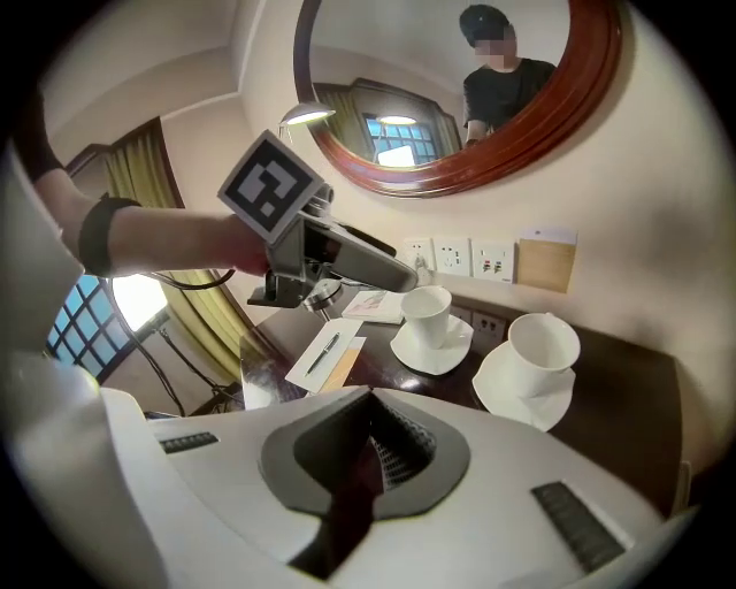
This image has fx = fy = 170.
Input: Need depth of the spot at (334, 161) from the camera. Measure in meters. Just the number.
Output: 0.454
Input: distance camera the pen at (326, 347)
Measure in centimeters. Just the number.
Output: 39.8
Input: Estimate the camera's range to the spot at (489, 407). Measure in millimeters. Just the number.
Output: 180
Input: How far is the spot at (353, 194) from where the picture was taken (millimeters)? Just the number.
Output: 516
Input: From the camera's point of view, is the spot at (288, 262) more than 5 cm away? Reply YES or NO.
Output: YES
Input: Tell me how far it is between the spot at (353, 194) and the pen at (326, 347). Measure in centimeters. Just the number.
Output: 47.2
